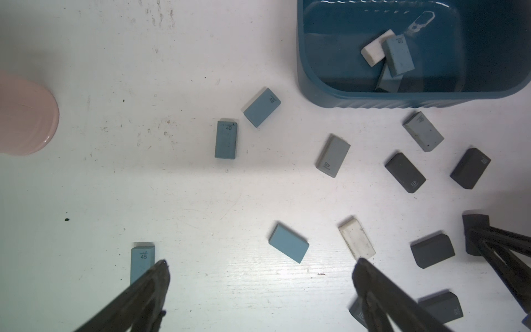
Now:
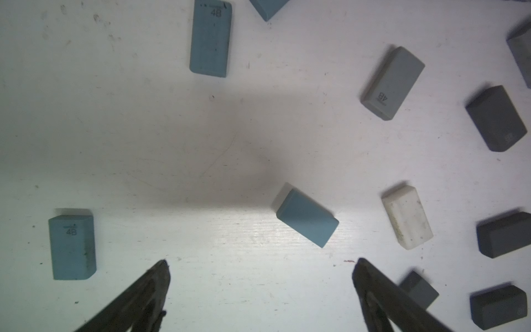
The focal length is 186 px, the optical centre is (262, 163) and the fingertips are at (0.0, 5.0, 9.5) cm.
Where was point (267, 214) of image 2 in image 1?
[263, 241]
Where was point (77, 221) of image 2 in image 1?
[147, 249]
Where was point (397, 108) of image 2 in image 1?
[337, 171]
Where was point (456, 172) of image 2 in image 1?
[387, 208]
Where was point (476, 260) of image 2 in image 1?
[416, 271]
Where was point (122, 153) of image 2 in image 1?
[174, 206]
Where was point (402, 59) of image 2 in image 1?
[336, 142]
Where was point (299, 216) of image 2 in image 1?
[283, 241]
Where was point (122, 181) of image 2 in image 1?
[173, 223]
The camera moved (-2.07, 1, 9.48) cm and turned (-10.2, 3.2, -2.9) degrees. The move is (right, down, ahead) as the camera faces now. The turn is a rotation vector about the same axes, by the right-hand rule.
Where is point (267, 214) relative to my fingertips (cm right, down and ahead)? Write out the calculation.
Match in image 1: (263, 241)
Lens distortion: small
With the camera's turn undone = (263, 241) rotated by (10.2, -3.2, 2.9) degrees = (250, 204)
Parallax in x = 250 - 267 = -17 px
Pixels from centre = 250 - 262 = -12 px
Depth = (focal length * move right - pixels from centre * move ahead) / parallax = (186 * (-2.07) - (-12) * 9.48) / (-17) = (-385.02 - (-113.76)) / (-17) = -271.26 / (-17) = 16.0 cm
Right of the camera ≈ 0.4 cm
Down from the camera ≈ 4.1 cm
Offset = (right, down, depth) - fingertips = (0.4, 4.1, 16.0) - (0.0, 5.0, 9.5) = (0.4, -0.9, 6.5) cm
Would the fingertips close on that exact spot? no
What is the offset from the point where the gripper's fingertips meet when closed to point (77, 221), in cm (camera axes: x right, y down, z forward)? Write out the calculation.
Match in image 1: (147, 249)
Lens distortion: small
With the camera's turn undone = (147, 249) rotated by (10.2, -3.2, 2.9) degrees = (136, 208)
Parallax in x = 136 - 77 = 59 px
Pixels from centre = 136 - 262 = -126 px
Depth = (focal length * move right - pixels from centre * move ahead) / parallax = (186 * (-2.07) - (-126) * 9.48) / 59 = (-385.02 - (-1194.48)) / 59 = 809.46 / 59 = 13.7 cm
Right of the camera ≈ -13.7 cm
Down from the camera ≈ 4.0 cm
Offset = (right, down, depth) - fingertips = (-13.7, 4.0, 13.7) - (0.0, 5.0, 9.5) = (-13.7, -1.0, 4.2) cm
Would the fingertips close on that exact spot? no
